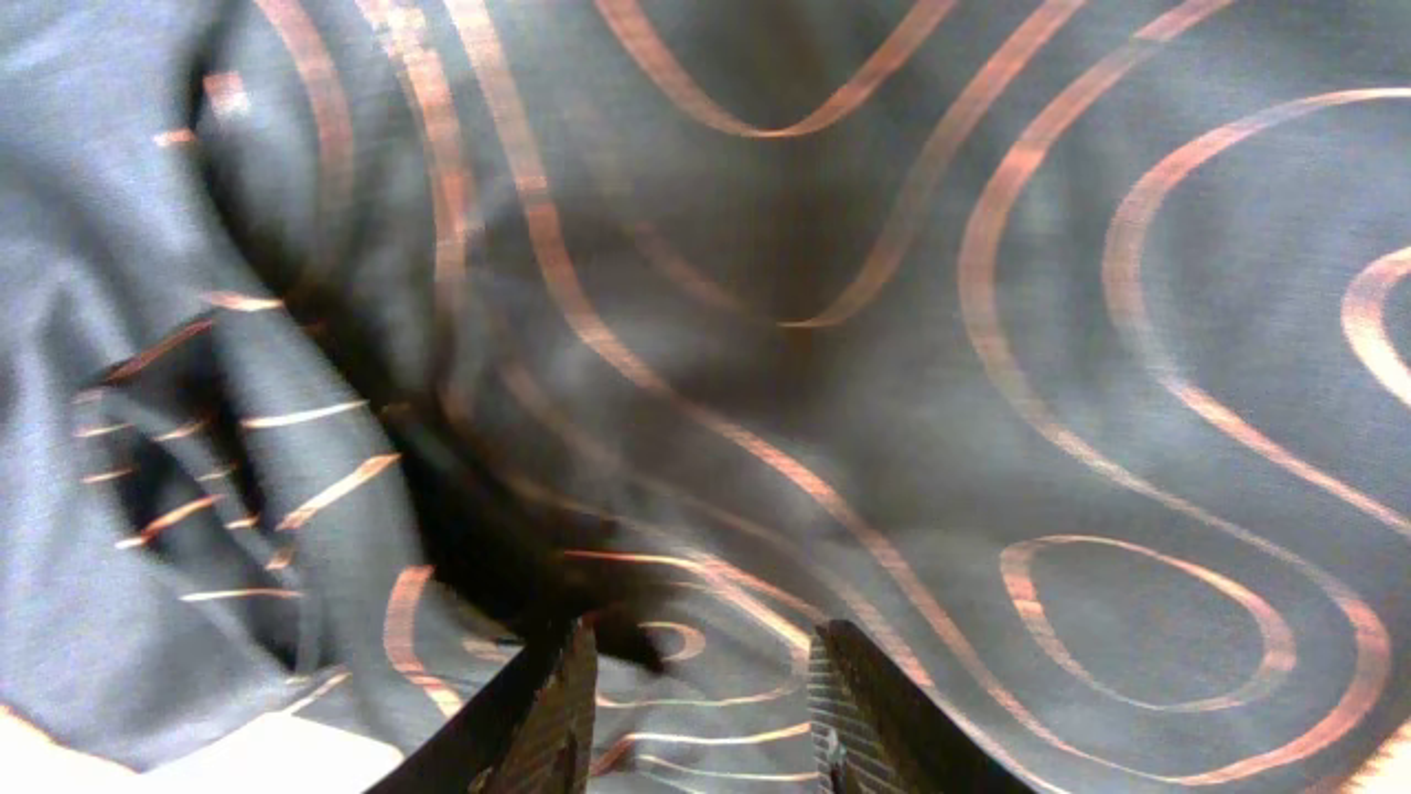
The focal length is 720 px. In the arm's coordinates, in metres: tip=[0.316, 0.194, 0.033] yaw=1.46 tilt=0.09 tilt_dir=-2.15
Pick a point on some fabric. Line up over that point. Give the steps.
Fabric: at (878, 296)
Where the gripper would land: (710, 554)
Error right in the picture: about 0.024 m
Error up in the picture: about 0.042 m
Picture right, in the arm's axes = (cos(yaw), sin(yaw)) = (cos(1.46), sin(1.46)) = (0.111, 0.994)
Picture up, in the arm's axes = (-sin(yaw), cos(yaw)) = (-0.994, 0.111)
Move = error right * picture right + error up * picture up = 0.024 * (0.111, 0.994) + 0.042 * (-0.994, 0.111) = (-0.039, 0.029) m
Target = tip + move = (0.316, 0.194) + (-0.039, 0.029) = (0.277, 0.223) m
Distance to move = sqrt((-0.039)^2 + 0.029^2) = 0.049 m
Lined up to begin with (within 0.02 m)? 0.049 >= 0.02, so no
